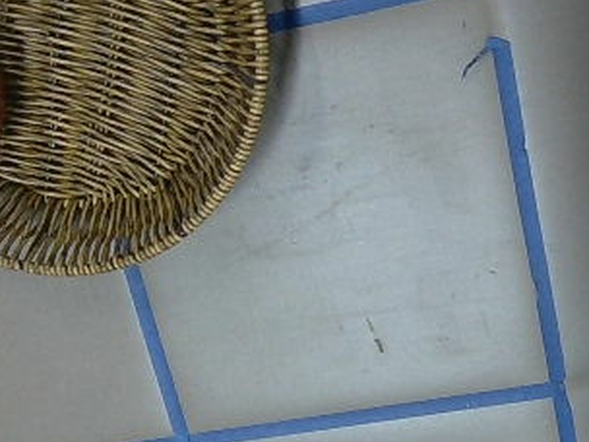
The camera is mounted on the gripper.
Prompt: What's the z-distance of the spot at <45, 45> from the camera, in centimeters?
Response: 52.0 centimeters

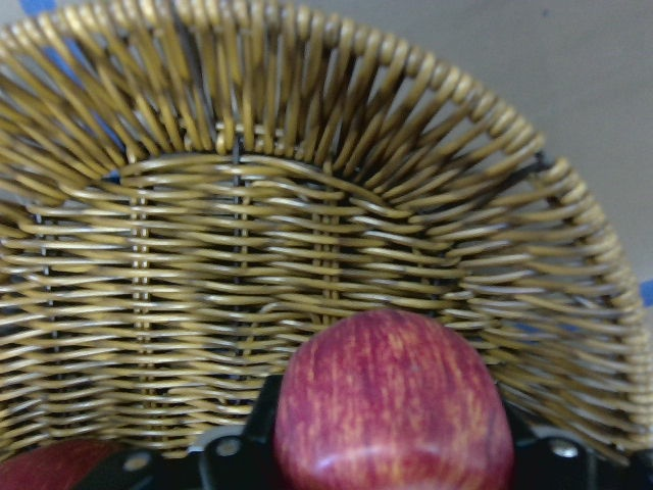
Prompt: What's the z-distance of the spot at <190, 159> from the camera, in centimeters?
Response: 15.2 centimeters

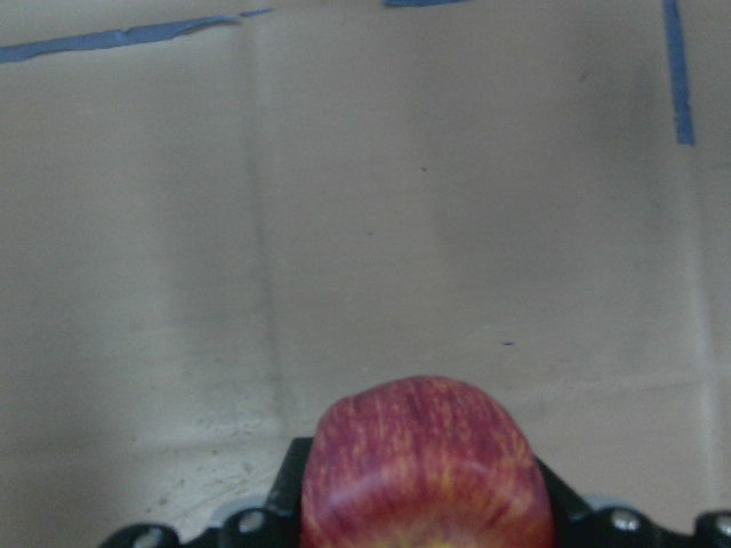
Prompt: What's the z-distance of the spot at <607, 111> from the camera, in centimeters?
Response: 30.0 centimeters

